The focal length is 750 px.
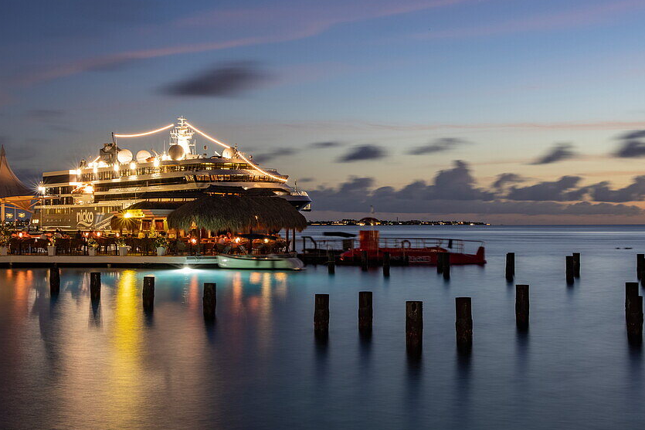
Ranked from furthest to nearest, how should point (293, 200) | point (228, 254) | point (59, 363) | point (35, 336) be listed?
point (293, 200)
point (228, 254)
point (35, 336)
point (59, 363)

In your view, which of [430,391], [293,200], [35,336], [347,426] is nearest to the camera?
[347,426]

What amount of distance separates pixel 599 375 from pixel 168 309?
1878cm

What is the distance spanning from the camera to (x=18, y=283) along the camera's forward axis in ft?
143

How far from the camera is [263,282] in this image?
45.7m

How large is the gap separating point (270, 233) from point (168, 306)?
3251 cm

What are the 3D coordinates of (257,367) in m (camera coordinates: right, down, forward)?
(-1.83, 4.29, 21.13)

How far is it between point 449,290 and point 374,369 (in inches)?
902

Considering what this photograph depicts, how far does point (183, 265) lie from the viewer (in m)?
52.1

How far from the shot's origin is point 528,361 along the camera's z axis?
2209cm

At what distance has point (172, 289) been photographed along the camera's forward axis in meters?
40.3

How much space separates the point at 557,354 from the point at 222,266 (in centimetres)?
3142

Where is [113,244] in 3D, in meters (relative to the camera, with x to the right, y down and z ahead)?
(-16.55, 2.34, 59.58)

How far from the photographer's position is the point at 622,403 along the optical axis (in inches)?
677

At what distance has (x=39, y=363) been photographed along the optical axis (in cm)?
2126

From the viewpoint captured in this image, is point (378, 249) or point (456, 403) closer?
point (456, 403)

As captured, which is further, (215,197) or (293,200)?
(293,200)

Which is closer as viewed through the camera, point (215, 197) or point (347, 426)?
point (347, 426)

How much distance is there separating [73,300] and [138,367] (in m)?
16.7

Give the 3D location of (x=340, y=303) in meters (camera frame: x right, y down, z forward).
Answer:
(0.84, 4.20, 35.33)

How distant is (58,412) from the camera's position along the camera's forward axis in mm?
15827

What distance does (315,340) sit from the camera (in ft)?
80.8

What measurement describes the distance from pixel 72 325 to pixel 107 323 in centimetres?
125
